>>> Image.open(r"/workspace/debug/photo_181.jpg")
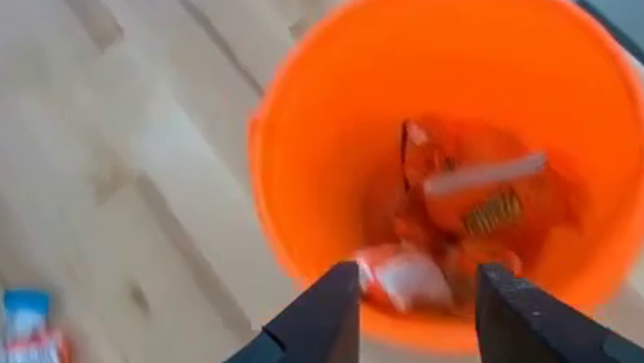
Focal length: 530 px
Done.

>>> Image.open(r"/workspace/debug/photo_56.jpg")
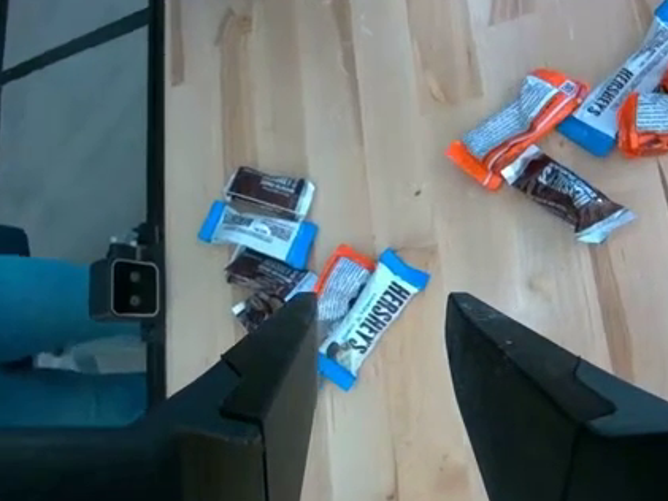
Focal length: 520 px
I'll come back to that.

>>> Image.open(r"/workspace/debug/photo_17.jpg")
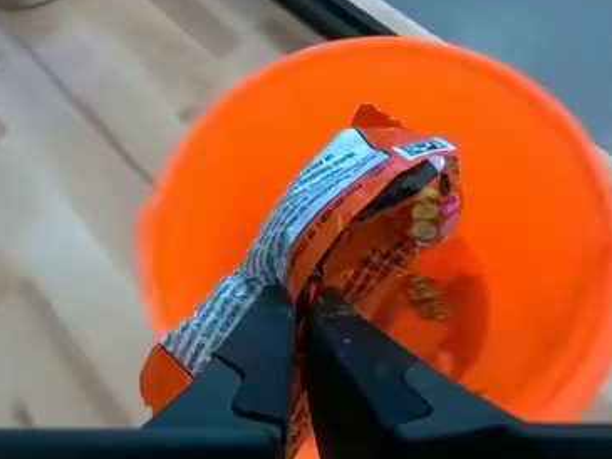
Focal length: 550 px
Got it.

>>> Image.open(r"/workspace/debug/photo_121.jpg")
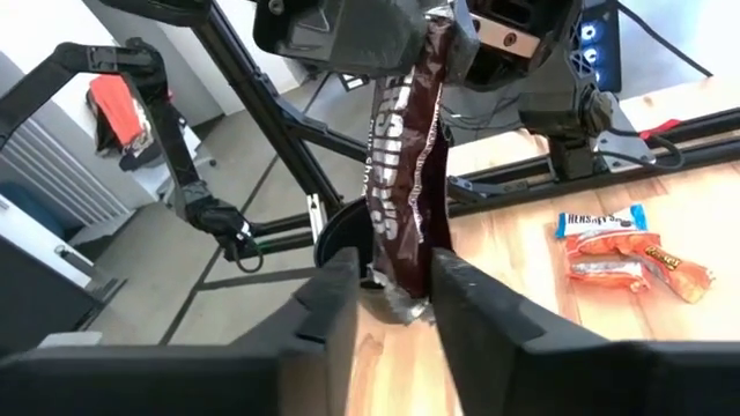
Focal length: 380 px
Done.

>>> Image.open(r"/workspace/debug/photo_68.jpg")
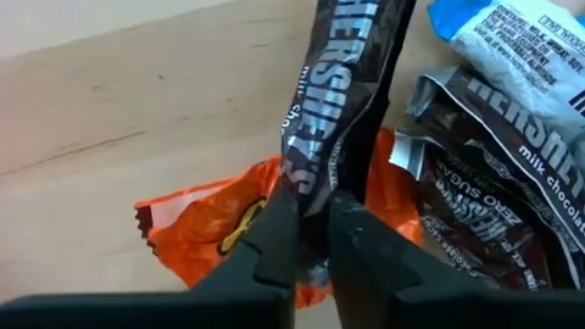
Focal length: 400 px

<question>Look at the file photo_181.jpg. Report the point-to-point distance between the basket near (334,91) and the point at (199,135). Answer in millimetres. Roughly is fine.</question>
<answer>146 mm</answer>
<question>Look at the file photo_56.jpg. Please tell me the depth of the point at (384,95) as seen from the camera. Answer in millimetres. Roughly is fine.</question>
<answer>365 mm</answer>
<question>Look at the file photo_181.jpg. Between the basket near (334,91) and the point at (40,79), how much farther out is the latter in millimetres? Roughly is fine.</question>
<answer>167 mm</answer>
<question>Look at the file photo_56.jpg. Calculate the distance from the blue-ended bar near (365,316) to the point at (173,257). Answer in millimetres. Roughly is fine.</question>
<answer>186 mm</answer>
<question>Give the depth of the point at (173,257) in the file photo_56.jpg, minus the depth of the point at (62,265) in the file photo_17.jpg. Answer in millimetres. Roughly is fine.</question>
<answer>118 mm</answer>
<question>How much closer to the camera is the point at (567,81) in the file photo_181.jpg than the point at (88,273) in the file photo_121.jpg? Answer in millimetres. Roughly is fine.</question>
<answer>2872 mm</answer>
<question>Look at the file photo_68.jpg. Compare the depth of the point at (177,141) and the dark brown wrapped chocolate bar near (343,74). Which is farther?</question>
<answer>the point at (177,141)</answer>
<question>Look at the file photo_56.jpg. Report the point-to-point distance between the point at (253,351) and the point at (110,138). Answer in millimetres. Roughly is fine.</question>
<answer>1860 mm</answer>
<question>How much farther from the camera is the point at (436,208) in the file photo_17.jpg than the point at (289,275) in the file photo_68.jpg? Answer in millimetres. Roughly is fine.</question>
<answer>45 mm</answer>
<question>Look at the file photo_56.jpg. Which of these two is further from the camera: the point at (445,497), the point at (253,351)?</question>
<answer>the point at (445,497)</answer>
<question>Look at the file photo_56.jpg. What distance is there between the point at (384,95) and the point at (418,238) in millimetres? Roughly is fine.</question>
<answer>108 mm</answer>
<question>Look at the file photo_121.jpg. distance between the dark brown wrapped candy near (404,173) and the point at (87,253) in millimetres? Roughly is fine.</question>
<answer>4496 mm</answer>
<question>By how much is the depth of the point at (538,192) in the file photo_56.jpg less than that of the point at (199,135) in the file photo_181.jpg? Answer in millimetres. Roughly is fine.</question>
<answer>64 mm</answer>
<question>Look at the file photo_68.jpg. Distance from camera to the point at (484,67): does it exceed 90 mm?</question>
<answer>yes</answer>
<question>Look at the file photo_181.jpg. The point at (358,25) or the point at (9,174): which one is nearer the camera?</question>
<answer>the point at (358,25)</answer>
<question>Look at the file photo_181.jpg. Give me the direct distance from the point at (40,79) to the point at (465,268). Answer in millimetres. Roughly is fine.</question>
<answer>331 mm</answer>
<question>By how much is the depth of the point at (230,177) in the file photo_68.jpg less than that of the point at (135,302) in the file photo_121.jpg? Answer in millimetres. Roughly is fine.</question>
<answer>2400 mm</answer>
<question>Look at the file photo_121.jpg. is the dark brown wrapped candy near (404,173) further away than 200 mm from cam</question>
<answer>no</answer>
